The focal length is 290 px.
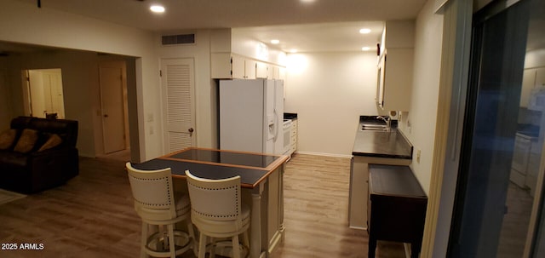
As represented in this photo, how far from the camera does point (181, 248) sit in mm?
2484

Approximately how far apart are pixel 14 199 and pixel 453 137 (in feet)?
16.8

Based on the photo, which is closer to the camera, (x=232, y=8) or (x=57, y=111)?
(x=232, y=8)

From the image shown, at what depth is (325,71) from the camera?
260 inches

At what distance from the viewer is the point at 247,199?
2508 mm

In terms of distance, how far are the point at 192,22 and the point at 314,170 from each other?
337 centimetres

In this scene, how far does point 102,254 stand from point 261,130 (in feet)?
7.50

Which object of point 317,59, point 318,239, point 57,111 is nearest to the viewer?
point 318,239

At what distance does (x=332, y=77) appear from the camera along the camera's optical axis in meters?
6.56

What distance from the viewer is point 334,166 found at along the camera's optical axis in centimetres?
588

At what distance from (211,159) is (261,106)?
1.44 meters

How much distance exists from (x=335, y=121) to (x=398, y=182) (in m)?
4.25

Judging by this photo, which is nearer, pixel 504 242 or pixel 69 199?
pixel 504 242

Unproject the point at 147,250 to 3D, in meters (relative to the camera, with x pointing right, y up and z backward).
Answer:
(-1.02, -1.00, -2.40)

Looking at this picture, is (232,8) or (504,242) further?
(232,8)

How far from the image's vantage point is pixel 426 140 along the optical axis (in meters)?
2.35

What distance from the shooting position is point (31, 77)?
7.00 meters

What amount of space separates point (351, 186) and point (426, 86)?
1.34m

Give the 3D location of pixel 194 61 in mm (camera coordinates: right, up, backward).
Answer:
(-1154, 996, -4332)

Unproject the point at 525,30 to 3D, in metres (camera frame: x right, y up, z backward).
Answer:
(1.10, 0.43, -1.27)

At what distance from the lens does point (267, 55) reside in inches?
221

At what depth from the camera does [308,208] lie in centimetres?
381

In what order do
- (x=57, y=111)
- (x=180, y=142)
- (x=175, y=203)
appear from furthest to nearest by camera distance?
(x=57, y=111), (x=180, y=142), (x=175, y=203)
